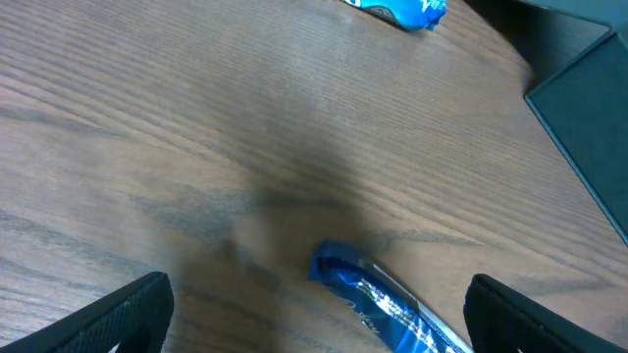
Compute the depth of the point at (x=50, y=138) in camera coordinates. 18.5 centimeters
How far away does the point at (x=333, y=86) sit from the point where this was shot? 24.9 centimeters
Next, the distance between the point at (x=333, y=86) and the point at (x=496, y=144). 14.6 centimeters
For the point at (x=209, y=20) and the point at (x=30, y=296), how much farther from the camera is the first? 8.8 centimeters
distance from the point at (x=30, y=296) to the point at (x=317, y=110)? 19.6 centimeters
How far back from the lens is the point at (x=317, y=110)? 23.7 centimeters
